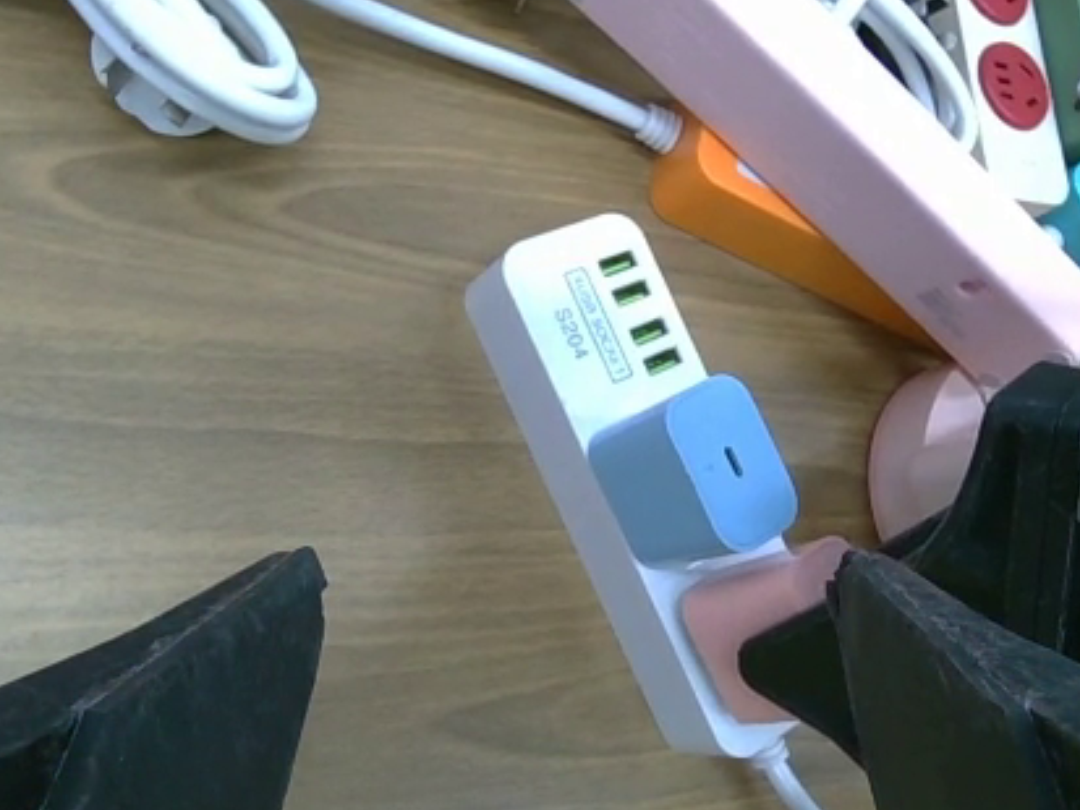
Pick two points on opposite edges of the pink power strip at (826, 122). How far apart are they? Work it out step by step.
True size ≈ 4.6 cm
Opposite edges: (769, 182), (879, 67)
Size in the image = √((879 − 769)² + (182 − 67)²) = 159 px
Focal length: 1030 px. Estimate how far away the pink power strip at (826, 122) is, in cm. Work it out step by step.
Distance = focal length × true size ÷ size in the image = 1030 × 4.6 ÷ 159 = 29.8 cm
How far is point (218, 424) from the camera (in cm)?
26.6
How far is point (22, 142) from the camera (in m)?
0.256
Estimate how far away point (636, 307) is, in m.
0.295
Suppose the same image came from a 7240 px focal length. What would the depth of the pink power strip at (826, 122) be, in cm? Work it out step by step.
Distance = focal length × true size ÷ size in the image = 7240 × 4.6 ÷ 159 = 209.5 cm
